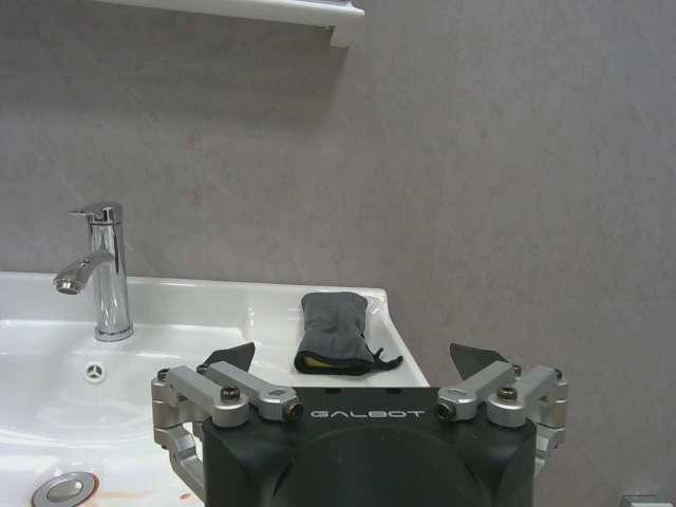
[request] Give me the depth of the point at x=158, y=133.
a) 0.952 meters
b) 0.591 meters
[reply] b)
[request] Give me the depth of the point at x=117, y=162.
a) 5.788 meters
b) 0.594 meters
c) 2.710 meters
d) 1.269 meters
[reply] b)
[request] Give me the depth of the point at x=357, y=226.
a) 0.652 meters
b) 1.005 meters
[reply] a)
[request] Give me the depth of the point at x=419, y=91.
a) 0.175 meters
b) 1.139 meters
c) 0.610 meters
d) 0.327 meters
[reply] c)
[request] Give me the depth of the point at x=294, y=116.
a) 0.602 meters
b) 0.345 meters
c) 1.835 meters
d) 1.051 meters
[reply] a)
